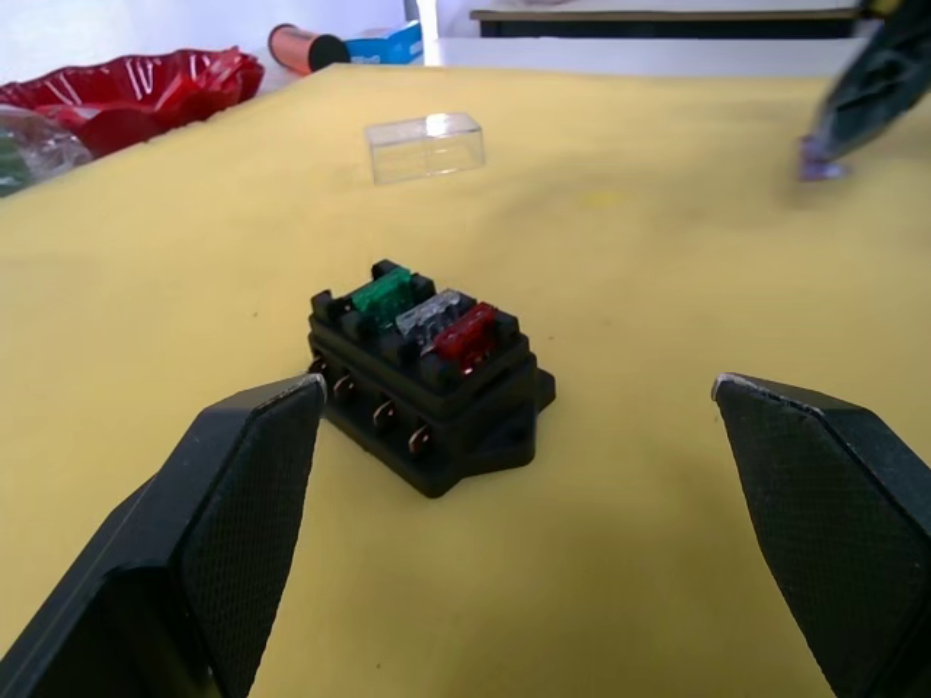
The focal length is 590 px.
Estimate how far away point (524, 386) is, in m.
0.156
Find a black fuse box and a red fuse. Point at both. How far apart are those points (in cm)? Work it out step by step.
Black fuse box: at (438, 384), depth ≈ 14.1 cm
Red fuse: at (467, 342), depth ≈ 14.6 cm
Difference in the image plane ≈ 1.2 cm
Depth difference = 14.6 - 14.1 = 0.5 cm
Distance = √(difference in the image plane² + depth difference²) = √(1.2² + 0.5²) = 1.3 cm
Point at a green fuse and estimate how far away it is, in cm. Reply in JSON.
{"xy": [386, 297], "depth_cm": 16.3}
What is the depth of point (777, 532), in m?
0.083
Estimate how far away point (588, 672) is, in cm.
10.5
